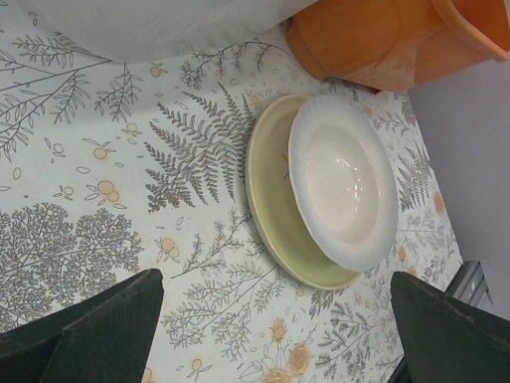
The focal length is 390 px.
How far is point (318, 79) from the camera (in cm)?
46.6
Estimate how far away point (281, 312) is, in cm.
36.6
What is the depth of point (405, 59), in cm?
42.1
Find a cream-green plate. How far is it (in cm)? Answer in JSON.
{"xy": [288, 241], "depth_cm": 37.4}
